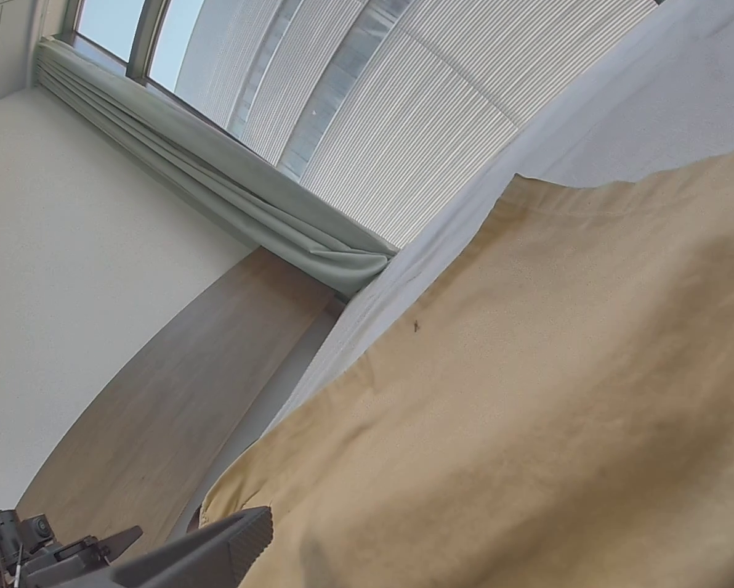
farther of point x=574, y=236 and point x=218, y=201 ... Point x=218, y=201
point x=271, y=346 depth from viewpoint ... 1.131 meters
point x=159, y=521 camera depth ... 0.627 meters
real distance point x=574, y=236 to point x=282, y=234 ... 1.228 meters
point x=218, y=201–point x=521, y=66 distance ... 1.186 meters
depth to point x=161, y=193 ... 1.362 meters
